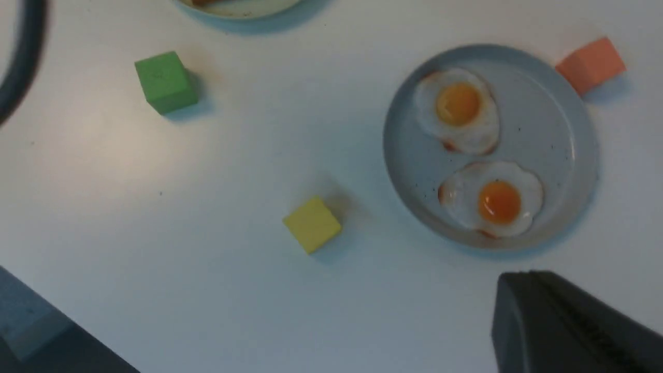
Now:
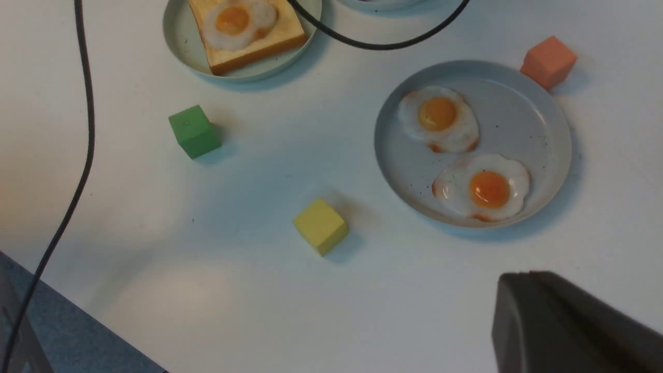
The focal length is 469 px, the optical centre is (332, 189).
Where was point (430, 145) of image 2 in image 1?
[443, 142]
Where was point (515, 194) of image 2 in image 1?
[526, 211]
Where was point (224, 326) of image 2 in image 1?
[192, 322]
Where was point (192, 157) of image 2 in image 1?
[162, 113]
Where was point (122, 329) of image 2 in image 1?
[73, 315]
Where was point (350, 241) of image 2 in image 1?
[342, 242]
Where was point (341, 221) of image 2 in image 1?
[337, 227]
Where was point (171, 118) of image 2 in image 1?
[138, 64]
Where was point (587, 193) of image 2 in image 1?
[596, 218]
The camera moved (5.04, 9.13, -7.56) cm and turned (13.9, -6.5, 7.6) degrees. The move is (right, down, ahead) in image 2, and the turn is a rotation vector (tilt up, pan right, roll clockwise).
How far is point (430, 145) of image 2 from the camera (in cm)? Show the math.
In image 1: (443, 142)
Lens distortion: small
Corrected for the turn = (443, 142) rotated by (-13.9, 6.5, -7.6) degrees = (501, 238)
Shift in y = 238 − 145 = 93 px
Pixels from centre = 238 − 189 = 49 px
Depth = (focal length × move down − pixels from centre × move ahead) ÷ shift = (469 × 9.13 − 49 × (-7.56)) ÷ 93 = (4281.97 − (-370.44)) ÷ 93 = 4652.41 ÷ 93 = 50.0 cm
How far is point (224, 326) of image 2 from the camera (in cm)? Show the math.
In image 1: (192, 322)
Lens distortion: small
Corrected for the turn = (192, 322) rotated by (-13.9, 6.5, -7.6) degrees = (264, 467)
Shift in y = 467 − 326 = 141 px
Pixels from centre = 467 − 189 = 278 px
Depth = (focal length × move down − pixels from centre × move ahead) ÷ shift = (469 × 9.13 − 278 × (-7.56)) ÷ 141 = (4281.97 − (-2101.68)) ÷ 141 = 6383.65 ÷ 141 = 45.3 cm
